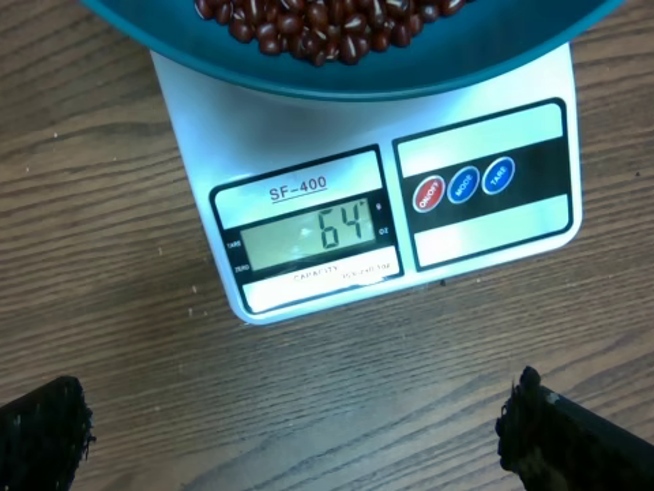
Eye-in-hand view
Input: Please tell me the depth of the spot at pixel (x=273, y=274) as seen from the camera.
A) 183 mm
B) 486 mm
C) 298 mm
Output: A) 183 mm
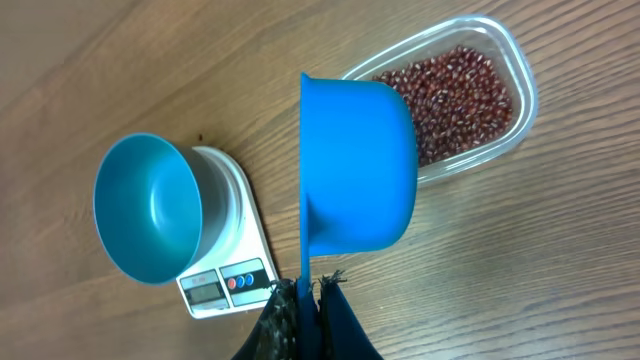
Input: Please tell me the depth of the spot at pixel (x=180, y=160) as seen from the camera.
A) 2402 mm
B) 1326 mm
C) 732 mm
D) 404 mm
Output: D) 404 mm
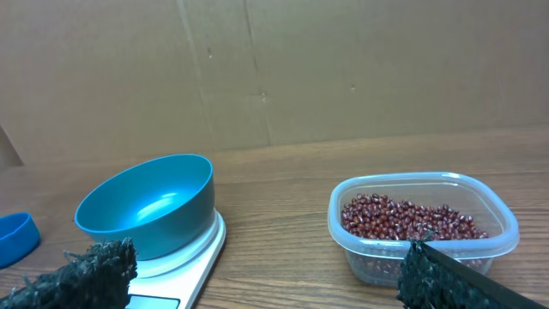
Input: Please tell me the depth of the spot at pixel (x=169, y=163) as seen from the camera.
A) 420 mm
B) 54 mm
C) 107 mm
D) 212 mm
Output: A) 420 mm
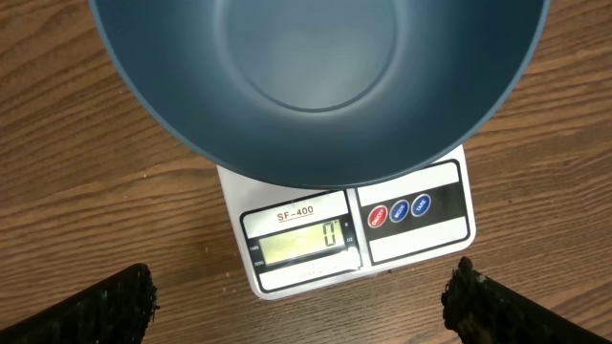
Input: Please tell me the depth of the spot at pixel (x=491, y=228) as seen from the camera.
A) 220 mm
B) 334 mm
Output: A) 220 mm
